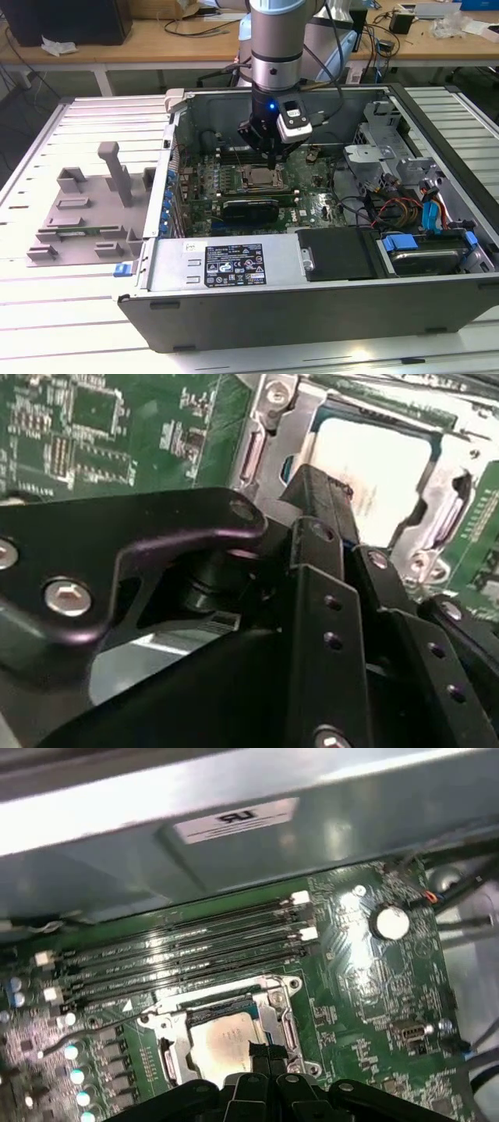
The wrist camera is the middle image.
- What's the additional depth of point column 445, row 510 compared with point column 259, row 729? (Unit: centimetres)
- approx. 11.0cm
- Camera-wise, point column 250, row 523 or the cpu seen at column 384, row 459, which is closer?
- point column 250, row 523
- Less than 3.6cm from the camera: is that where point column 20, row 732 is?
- no
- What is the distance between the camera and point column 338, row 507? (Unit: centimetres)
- approx. 14.8cm
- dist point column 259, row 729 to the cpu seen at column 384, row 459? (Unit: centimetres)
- approx. 12.5cm
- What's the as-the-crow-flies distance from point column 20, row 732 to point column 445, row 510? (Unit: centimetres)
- approx. 15.7cm
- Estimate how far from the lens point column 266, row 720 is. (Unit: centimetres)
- approx. 7.4cm
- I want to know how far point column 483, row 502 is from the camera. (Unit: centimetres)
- approx. 18.9cm
